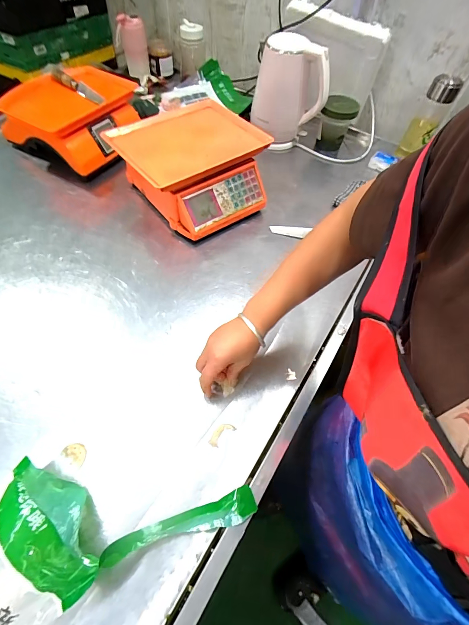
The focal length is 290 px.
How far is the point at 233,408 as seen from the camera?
0.453 meters

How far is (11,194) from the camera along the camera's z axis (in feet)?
2.309

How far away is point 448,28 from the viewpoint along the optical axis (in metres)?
0.659

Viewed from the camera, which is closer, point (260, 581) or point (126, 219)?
point (126, 219)

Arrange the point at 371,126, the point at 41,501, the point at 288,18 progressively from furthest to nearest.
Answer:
the point at 371,126 > the point at 288,18 > the point at 41,501

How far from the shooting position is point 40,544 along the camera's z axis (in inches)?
11.38

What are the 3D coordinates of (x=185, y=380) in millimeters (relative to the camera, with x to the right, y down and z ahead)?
(-80, 113, 481)

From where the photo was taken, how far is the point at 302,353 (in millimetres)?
508

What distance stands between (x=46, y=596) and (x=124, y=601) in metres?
0.085

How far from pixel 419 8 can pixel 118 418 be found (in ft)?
3.308

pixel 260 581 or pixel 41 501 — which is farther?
pixel 260 581

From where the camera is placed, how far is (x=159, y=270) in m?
0.601

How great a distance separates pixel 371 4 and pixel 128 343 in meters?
0.955

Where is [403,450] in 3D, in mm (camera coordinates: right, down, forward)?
(115, 95, 202)

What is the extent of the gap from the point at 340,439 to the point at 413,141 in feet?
2.594

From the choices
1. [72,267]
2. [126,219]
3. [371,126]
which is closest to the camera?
[72,267]

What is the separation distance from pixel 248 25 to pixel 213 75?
0.603 ft

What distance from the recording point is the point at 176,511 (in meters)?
0.375

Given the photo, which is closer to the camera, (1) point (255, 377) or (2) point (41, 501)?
(2) point (41, 501)

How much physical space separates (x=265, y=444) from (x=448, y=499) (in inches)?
10.88

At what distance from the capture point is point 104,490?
0.391 m

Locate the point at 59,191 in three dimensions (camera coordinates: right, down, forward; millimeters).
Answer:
(-428, -296, 721)

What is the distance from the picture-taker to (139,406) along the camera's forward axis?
1.502ft
